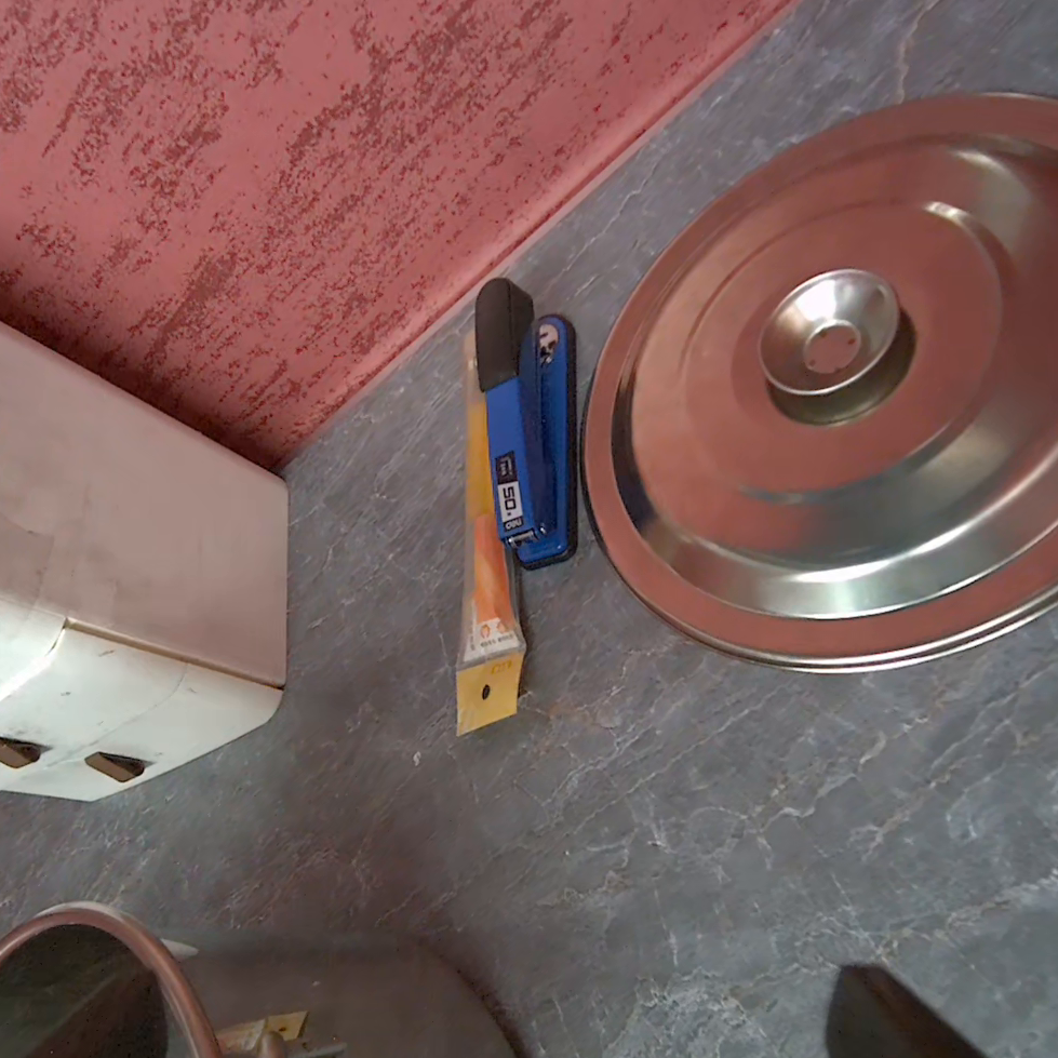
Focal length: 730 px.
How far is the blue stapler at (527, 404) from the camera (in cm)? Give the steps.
Real size: about 14.8 cm
Edges: (523, 291), (533, 567)
Apparent size = sqrt((533 - 523)^2 + (567 - 291)^2) = 276 px
Distance from the camera = focal length * real size / apparent size = 730 * 14.8 / 276 = 39.1 cm
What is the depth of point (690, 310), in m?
0.383
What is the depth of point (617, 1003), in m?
0.314
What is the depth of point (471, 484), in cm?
44.4
